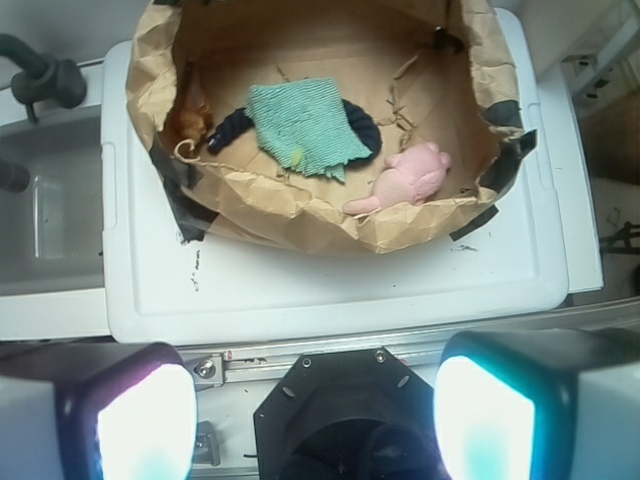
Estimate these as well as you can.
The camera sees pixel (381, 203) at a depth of 273 mm.
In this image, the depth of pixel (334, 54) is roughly 303 mm.
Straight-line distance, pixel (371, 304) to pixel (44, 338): 311 mm.
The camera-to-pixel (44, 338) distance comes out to 290 mm.
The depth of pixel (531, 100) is 304 mm.
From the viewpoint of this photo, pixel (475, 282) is 291 mm away.
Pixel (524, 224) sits 297 mm from the camera.
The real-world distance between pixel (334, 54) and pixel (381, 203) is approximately 149 mm.
